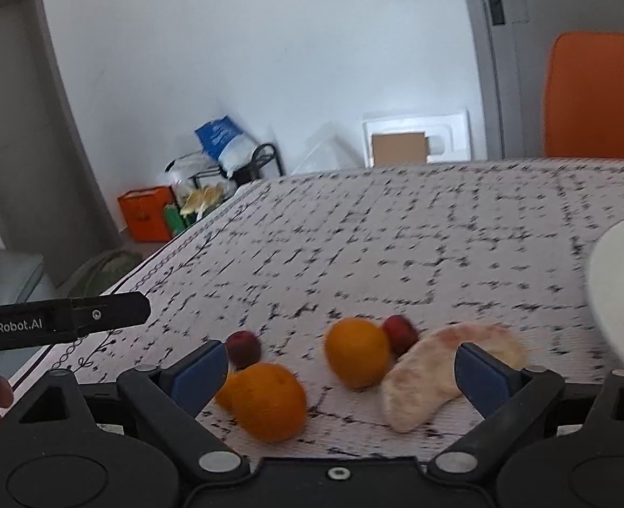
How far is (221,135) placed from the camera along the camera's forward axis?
6.228 feet

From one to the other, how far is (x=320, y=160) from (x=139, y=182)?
1453mm

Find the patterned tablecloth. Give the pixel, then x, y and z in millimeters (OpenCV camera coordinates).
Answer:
(382, 239), at (62, -13, 355)

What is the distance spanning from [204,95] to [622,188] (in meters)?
2.060

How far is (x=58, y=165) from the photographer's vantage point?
222.0 centimetres

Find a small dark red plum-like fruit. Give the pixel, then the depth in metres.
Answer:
(401, 333), 0.225 metres

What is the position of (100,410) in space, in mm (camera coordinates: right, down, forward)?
(-49, 36, 78)

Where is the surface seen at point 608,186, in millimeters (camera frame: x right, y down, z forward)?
(299, -69, 324)

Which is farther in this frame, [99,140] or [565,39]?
[99,140]

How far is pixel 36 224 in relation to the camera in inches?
83.07

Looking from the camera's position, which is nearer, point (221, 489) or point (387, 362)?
point (221, 489)

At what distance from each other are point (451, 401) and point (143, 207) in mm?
2516

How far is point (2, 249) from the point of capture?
141.0 centimetres

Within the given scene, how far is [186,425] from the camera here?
0.223 feet

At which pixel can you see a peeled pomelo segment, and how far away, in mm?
(428, 379), 196 mm

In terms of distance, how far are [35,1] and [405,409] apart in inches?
119.69

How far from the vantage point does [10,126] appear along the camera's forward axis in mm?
1853

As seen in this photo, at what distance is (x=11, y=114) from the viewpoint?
6.026ft

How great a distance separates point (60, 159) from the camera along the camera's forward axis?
2.224 m

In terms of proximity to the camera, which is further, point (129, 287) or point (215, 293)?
point (129, 287)
